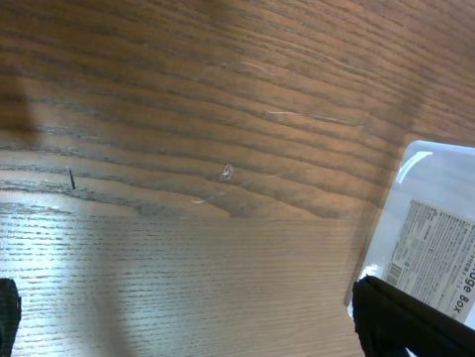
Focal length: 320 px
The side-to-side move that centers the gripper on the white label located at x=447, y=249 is 15.9 cm to the right.
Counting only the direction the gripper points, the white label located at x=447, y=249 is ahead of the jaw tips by 9.2 cm.
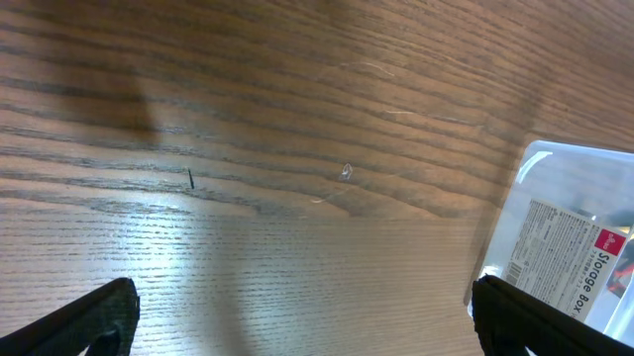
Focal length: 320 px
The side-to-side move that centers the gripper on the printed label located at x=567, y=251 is 16.4 cm to the right.
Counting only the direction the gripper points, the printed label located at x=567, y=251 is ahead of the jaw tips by 9.6 cm.
